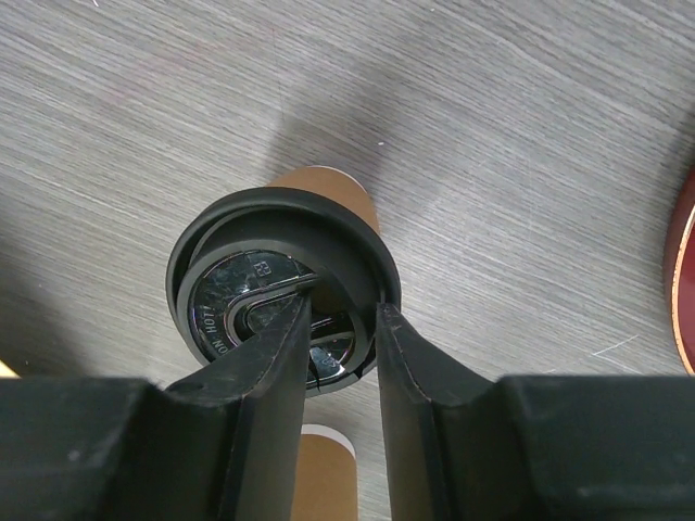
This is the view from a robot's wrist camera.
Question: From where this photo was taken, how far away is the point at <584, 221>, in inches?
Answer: 9.0

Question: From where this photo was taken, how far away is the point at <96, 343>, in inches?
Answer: 12.0

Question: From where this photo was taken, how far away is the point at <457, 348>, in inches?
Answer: 10.9

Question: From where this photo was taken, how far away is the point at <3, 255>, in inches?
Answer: 10.9

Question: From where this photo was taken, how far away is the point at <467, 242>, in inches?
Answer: 9.5

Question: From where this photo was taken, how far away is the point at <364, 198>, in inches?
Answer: 8.7

